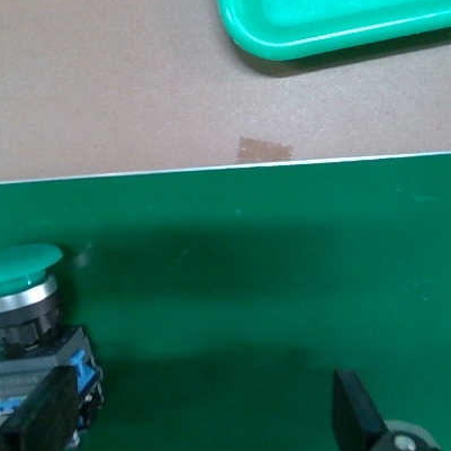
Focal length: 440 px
1. If the goal is to get the green button at (8, 271) nearer the photo's vertical midline, should I tap its right or left side?
Left.
2. After a vertical flip (top swapped with bottom), which half of the image would the green button at (8, 271) be in, right or left?
Left.
